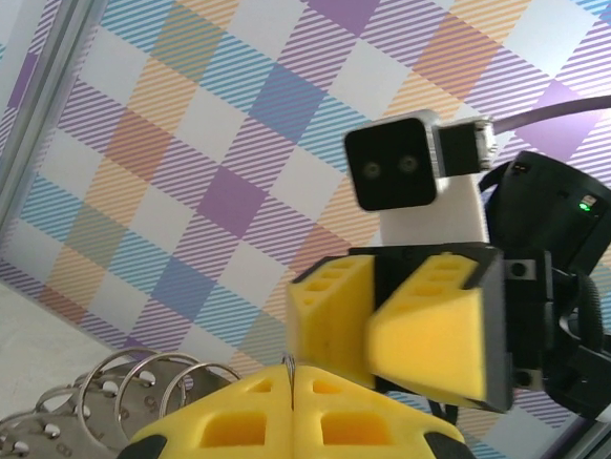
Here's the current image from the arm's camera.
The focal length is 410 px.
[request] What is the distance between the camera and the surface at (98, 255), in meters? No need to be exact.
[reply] 0.70m or so.
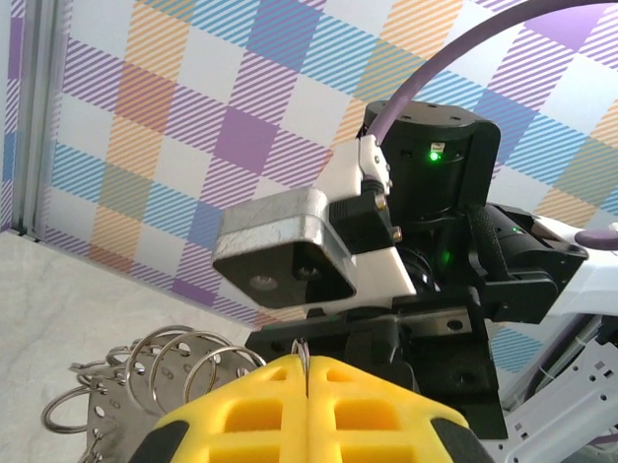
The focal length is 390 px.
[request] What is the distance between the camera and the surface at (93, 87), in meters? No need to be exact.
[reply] 0.62m or so.
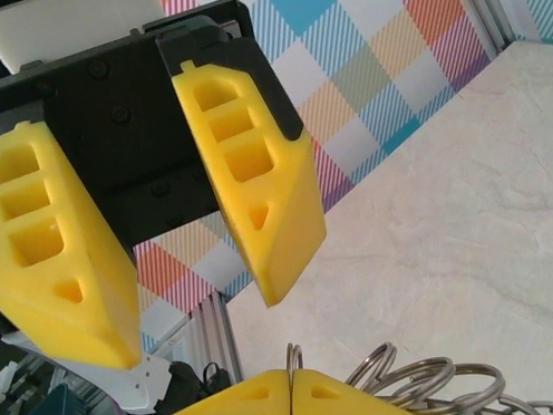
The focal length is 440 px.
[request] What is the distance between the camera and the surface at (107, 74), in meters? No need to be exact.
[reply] 0.13m or so.
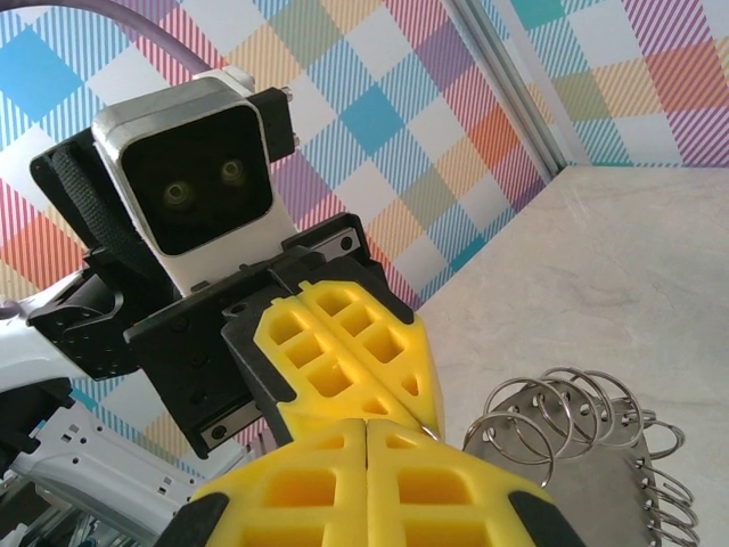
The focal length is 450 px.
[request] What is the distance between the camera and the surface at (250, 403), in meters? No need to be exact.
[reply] 0.18m or so.
